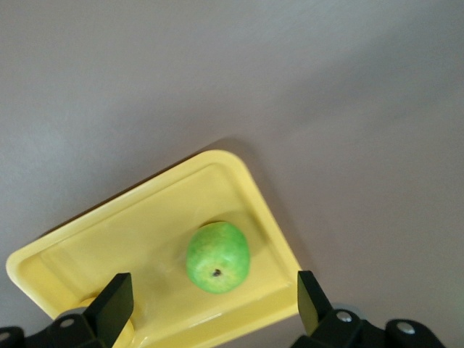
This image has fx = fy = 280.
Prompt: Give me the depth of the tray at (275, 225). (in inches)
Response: 13.1 in

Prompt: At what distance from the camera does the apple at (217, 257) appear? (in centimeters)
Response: 30.3 cm

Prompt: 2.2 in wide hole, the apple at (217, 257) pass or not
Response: no

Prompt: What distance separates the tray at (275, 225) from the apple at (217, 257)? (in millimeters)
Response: 79 mm

